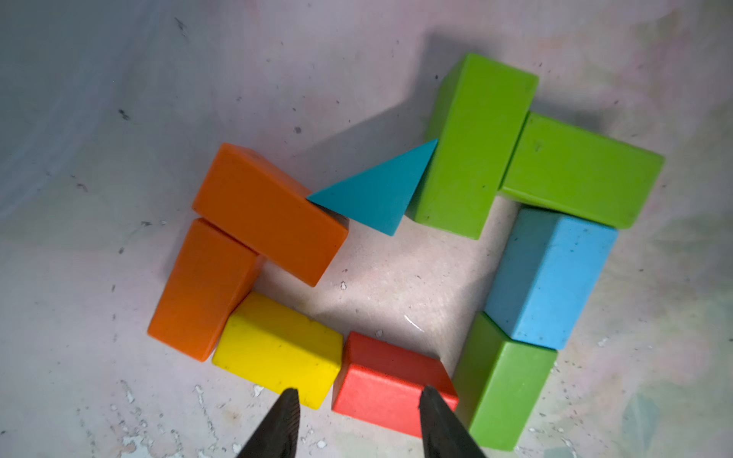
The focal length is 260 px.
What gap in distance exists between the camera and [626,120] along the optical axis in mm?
125

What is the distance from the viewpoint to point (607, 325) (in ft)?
0.50

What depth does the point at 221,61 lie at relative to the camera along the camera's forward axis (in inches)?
4.55

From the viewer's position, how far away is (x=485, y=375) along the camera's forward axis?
0.436 ft

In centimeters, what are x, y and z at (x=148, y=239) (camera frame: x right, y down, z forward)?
(-11.2, -0.1, 13.6)

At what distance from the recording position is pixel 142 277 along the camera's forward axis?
0.14 meters

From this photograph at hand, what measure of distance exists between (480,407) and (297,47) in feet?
0.61

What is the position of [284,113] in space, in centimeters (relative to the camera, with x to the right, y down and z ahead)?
(-3.6, -5.6, 12.1)

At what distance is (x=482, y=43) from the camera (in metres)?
0.12

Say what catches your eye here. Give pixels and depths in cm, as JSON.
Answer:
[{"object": "teal triangle", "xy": [376, 193], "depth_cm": 10.4}, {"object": "red brick", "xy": [388, 380], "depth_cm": 12.9}, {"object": "yellow brick", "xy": [277, 348], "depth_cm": 12.2}, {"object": "light-blue brick", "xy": [550, 277], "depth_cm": 11.5}]

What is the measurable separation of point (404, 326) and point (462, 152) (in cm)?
9.6

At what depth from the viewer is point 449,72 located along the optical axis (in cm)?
10.8

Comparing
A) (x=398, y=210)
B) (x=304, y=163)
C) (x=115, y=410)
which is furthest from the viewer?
(x=115, y=410)

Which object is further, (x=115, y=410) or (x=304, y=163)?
(x=115, y=410)

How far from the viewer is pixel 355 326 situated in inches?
5.93

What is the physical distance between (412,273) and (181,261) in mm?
111

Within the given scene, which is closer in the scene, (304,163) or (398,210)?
(398,210)

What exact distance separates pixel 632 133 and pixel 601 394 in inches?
5.89
